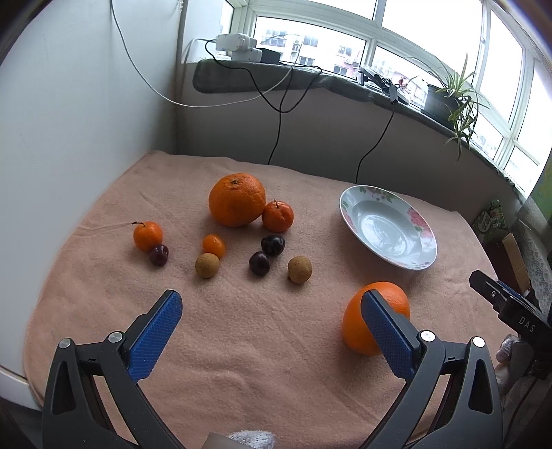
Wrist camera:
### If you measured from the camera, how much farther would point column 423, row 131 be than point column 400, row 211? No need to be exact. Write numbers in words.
Four inches

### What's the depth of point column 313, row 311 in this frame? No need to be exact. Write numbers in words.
Eight inches

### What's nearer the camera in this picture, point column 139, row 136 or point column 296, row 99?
Point column 139, row 136

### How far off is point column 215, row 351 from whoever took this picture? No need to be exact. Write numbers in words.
Six inches

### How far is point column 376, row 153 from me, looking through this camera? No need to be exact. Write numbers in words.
Nineteen inches

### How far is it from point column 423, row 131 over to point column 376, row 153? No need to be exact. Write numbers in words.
Six inches

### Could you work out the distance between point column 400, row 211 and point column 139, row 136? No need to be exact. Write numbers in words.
Twenty inches

